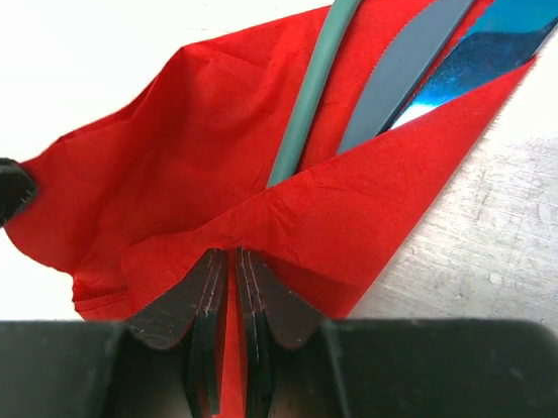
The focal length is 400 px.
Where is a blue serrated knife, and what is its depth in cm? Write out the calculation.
Location: (504, 37)
Edge pixels: (465, 36), (507, 72)
Size in the image = sqrt((507 - 465)^2 + (72 - 36)^2) = 55 px
Real size ≈ 1.5 cm
Distance = focal length * real size / size in the image = 400 * 1.5 / 55 = 10.9 cm
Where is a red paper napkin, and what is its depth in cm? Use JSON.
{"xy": [159, 183], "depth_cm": 17.0}
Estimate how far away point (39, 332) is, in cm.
3.3
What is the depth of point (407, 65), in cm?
11.6
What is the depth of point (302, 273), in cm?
13.6
